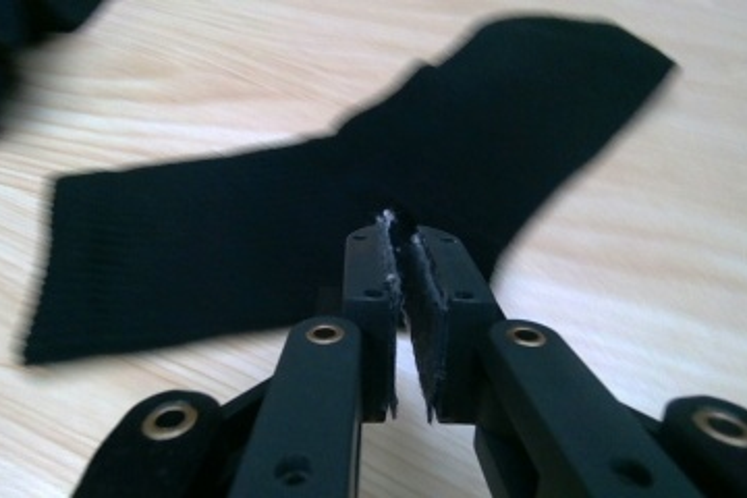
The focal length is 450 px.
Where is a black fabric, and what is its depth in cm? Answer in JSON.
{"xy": [196, 254], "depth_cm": 14.3}
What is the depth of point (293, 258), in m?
0.142
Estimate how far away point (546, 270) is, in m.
0.144
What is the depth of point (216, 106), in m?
0.189
